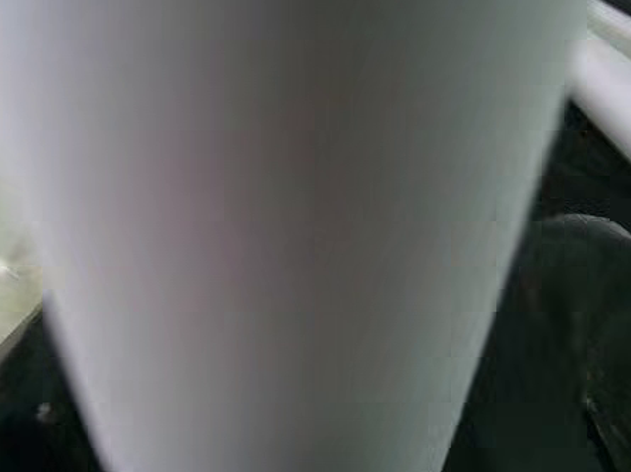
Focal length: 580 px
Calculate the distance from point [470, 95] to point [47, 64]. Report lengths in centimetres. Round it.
about 5 cm
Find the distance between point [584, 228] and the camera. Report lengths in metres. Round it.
about 0.07 m
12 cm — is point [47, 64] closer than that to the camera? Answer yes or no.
yes
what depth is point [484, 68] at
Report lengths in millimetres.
about 70 mm
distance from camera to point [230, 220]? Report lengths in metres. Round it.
about 0.05 m
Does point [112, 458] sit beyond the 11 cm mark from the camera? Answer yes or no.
no
